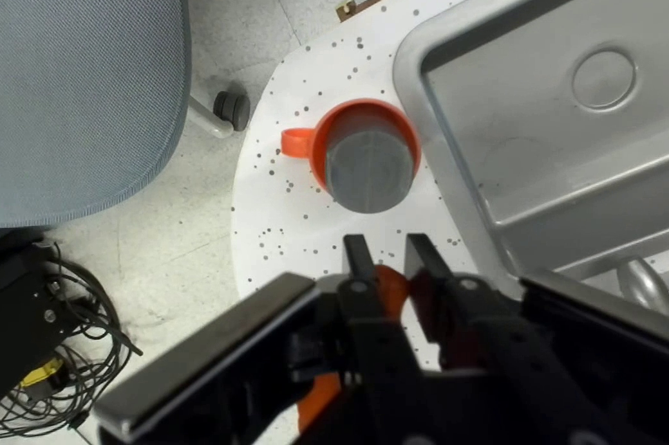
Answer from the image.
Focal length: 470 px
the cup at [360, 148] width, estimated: 5.8cm.
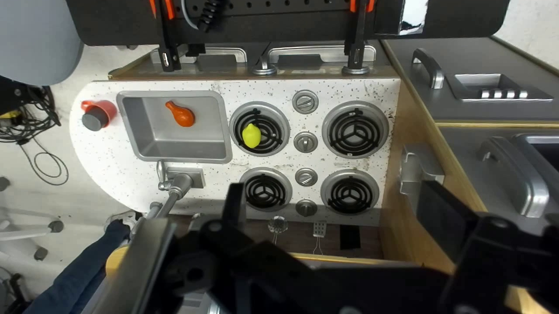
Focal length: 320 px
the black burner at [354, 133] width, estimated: 10.0cm.
